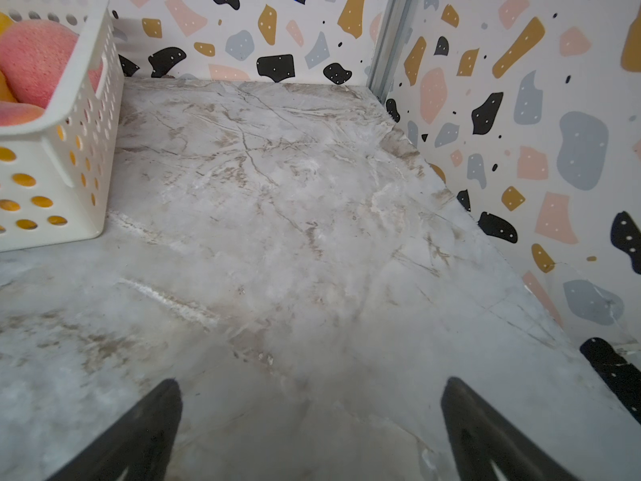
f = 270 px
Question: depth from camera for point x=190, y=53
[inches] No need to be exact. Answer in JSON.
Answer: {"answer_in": 14}

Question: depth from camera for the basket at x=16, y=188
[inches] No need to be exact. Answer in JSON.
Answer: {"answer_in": 5}

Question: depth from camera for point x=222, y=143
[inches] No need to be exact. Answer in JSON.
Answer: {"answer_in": 11}

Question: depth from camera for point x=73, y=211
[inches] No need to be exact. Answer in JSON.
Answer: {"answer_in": 6}

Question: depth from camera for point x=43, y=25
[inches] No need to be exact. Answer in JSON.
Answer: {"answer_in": 8}

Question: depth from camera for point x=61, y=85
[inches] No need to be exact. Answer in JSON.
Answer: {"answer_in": 5}

